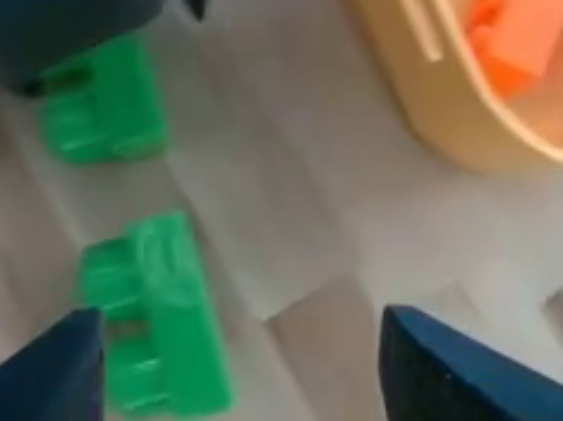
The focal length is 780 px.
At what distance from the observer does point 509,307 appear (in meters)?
0.294

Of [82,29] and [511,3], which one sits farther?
[511,3]

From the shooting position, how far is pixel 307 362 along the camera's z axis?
277 millimetres

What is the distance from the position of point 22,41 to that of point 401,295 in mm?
166

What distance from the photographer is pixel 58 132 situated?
25.0 centimetres

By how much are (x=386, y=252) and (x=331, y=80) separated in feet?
0.219

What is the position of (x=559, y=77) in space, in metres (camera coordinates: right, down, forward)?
(0.103, -0.050, 0.307)

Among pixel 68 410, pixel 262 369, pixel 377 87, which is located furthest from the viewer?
pixel 377 87

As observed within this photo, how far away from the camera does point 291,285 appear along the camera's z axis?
0.280 meters

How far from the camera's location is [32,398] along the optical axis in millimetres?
75

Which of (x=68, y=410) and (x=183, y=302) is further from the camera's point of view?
(x=183, y=302)

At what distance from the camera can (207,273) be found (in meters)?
0.275

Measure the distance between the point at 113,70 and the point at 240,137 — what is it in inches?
2.26

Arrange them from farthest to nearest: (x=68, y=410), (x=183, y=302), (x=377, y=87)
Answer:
(x=377, y=87) → (x=183, y=302) → (x=68, y=410)

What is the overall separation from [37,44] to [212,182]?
107 millimetres

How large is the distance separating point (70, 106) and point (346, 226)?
0.351 ft

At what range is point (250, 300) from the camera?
10.88 inches

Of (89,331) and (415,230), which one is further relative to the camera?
(415,230)

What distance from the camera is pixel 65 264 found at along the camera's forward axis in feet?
0.872

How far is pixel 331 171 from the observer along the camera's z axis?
11.39 inches

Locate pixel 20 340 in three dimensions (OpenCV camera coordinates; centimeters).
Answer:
(-9.0, 4.5, 25.9)

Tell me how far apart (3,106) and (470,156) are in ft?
0.543

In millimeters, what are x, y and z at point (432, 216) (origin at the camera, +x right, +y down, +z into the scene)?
(54, 2, 294)
